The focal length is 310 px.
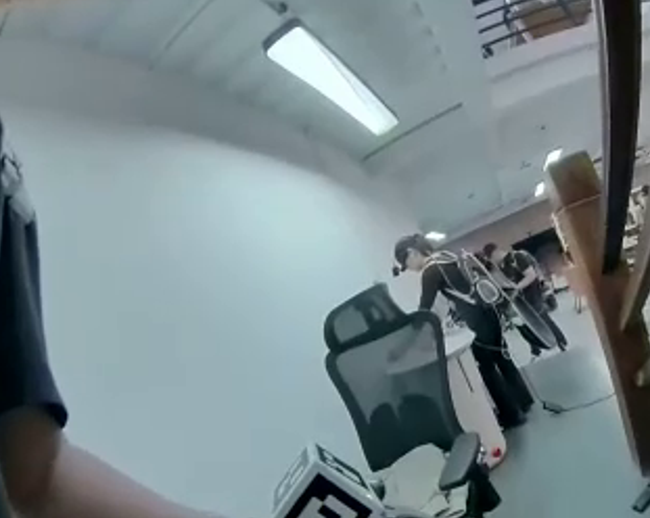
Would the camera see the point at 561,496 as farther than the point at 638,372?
Yes

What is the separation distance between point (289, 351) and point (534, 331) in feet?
4.629

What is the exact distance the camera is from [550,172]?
89.5 centimetres

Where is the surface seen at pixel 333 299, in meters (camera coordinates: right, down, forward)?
(0.046, 0.249, 2.037)

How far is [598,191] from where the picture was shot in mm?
797

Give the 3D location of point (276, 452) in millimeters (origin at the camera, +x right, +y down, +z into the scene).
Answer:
(-254, 777, 1220)

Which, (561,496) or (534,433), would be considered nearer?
(561,496)

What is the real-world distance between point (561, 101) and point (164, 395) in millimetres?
3881

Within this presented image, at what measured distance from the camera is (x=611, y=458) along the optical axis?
83.2 centimetres

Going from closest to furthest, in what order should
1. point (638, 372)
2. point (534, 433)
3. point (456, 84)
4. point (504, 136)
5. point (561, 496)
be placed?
1. point (638, 372)
2. point (561, 496)
3. point (534, 433)
4. point (456, 84)
5. point (504, 136)

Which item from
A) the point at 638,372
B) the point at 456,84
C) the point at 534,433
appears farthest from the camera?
the point at 456,84

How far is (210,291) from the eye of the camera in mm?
1413

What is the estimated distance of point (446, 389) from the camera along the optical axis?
957 mm

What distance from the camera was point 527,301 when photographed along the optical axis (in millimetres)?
1649

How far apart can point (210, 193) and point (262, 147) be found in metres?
0.622

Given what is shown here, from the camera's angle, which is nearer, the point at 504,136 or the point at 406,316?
the point at 406,316

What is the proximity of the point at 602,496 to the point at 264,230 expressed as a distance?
2.115 meters

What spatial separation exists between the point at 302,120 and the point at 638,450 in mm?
2919

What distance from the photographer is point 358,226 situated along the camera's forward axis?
274.0 cm

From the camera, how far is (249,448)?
1.156 m

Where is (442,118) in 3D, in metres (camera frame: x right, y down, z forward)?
(1.018, -1.422, 2.994)

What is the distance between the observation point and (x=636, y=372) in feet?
2.249

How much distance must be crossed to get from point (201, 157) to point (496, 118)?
2.633m
